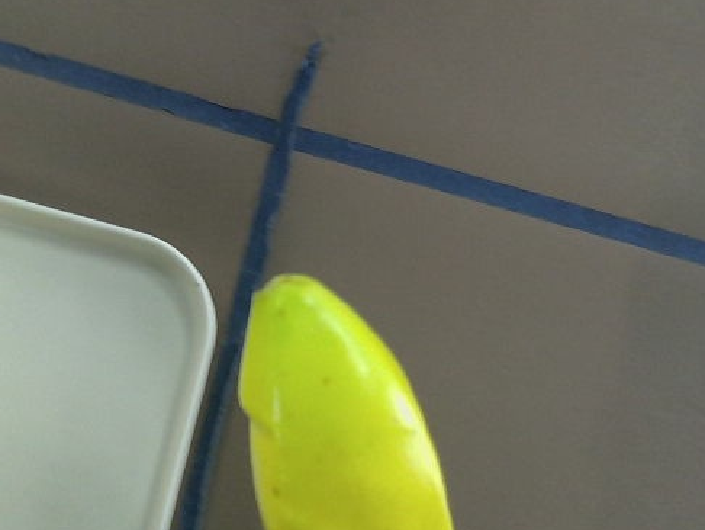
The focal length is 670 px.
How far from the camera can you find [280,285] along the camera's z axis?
0.177 meters

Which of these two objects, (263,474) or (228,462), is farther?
(228,462)

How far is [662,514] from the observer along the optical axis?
264 mm

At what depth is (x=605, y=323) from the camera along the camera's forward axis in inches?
10.65

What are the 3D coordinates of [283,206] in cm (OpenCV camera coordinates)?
(-2.7, -2.3, 27.0)

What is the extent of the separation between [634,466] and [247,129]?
0.205 m

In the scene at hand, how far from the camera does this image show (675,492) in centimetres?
26.5

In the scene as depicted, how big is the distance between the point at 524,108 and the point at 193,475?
0.196m

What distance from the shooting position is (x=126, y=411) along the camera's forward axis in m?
0.257

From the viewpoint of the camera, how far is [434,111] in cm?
27.6

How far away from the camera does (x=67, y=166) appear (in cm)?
26.8

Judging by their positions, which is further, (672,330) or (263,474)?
(672,330)

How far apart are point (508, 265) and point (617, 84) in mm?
87

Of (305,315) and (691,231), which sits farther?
(691,231)

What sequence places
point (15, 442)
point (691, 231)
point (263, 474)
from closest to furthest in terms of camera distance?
point (263, 474), point (15, 442), point (691, 231)

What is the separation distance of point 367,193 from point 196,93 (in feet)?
0.260

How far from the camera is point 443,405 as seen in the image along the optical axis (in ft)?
0.869

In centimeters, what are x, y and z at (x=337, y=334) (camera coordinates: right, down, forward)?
(-0.4, 1.7, 16.3)

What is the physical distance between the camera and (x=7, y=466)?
0.254 metres

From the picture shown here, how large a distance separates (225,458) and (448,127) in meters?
0.158

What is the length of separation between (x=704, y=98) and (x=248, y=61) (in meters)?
0.186

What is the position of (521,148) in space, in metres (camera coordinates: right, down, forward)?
(0.068, -0.047, 0.276)

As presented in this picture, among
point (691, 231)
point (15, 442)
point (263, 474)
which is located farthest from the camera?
point (691, 231)
